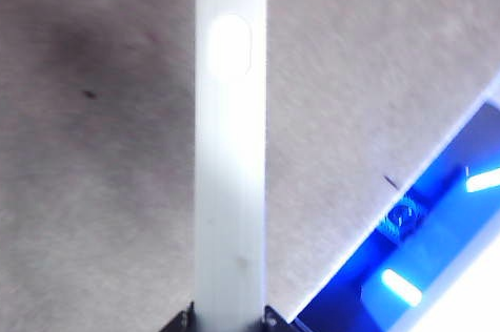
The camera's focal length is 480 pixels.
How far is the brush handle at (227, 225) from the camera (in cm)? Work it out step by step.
True span ≈ 1.7 cm
Endpoints: (195, 225), (264, 226)
Apparent span = √((264 - 195)² + (226 - 225)²) = 69 px
Depth = focal length × true span / apparent span = 480 × 1.7 / 69 = 11.8 cm
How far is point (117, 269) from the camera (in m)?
0.248
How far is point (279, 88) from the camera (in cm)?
23.9
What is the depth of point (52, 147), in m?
0.246
